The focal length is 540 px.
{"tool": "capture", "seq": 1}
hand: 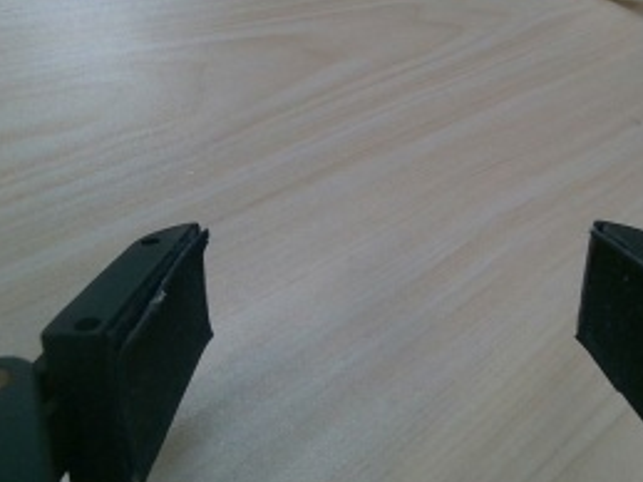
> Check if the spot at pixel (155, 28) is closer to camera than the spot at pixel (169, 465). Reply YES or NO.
NO
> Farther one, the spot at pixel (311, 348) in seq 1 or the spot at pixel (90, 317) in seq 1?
The spot at pixel (311, 348) in seq 1
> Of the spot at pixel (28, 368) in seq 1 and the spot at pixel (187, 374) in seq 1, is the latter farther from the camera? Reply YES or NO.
YES
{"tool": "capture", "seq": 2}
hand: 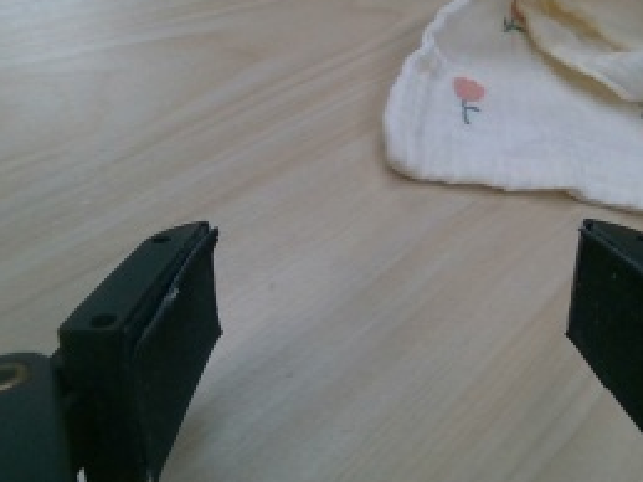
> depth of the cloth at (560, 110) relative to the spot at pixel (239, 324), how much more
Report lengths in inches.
About 3.4 inches
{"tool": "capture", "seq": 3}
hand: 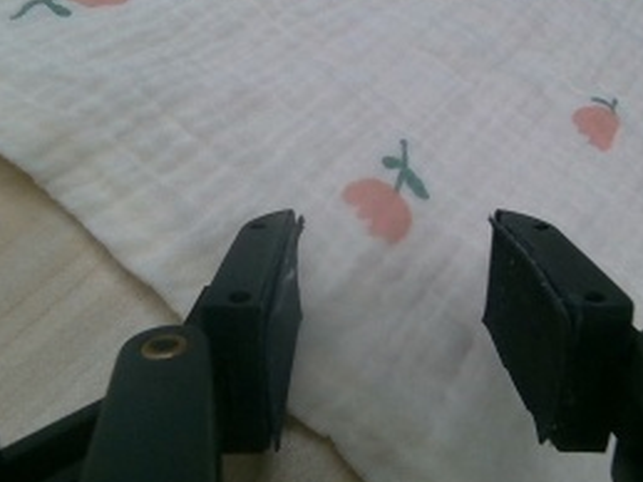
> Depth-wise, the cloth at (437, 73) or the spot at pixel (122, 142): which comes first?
The spot at pixel (122, 142)
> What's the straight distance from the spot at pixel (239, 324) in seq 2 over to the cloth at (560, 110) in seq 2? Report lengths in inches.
About 6.7 inches
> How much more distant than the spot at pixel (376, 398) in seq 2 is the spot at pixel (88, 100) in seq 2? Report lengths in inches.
About 1.3 inches
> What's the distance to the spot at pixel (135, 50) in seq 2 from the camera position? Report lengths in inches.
About 7.4 inches
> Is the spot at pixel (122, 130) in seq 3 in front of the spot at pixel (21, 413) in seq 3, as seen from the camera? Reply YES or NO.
NO
